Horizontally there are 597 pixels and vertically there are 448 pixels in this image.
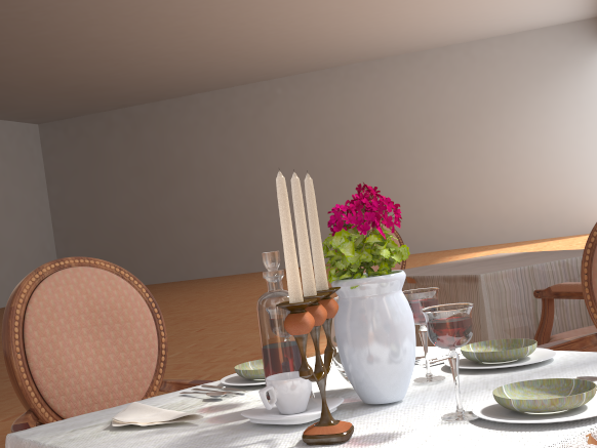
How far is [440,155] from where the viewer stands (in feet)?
60.6

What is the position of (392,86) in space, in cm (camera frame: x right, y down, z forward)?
(187, -276, 1867)

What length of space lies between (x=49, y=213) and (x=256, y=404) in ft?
66.6

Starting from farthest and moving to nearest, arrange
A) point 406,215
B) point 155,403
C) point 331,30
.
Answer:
point 406,215 > point 331,30 > point 155,403

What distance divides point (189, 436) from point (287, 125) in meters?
18.2

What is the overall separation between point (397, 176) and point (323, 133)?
178cm

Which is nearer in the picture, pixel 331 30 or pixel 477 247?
pixel 331 30

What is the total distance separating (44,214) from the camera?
2059cm

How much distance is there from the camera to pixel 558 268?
338 centimetres

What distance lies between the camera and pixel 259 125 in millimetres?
19448

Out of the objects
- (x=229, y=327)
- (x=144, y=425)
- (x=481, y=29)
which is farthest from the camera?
(x=481, y=29)

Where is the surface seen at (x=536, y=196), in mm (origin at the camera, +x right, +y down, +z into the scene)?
(4581, -522, 18013)

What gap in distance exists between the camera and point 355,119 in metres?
18.9

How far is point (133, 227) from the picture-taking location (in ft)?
66.6

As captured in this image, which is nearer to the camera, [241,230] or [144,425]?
[144,425]

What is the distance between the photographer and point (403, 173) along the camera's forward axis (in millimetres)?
18666

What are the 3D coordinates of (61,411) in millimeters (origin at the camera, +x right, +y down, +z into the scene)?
(-506, 401, 1895)

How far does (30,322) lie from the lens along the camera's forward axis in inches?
74.2

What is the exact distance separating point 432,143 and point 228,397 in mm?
17393

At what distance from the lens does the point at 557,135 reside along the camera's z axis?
58.7ft

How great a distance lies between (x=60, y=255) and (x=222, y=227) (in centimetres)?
409

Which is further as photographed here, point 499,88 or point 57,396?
point 499,88

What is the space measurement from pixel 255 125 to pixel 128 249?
4063mm
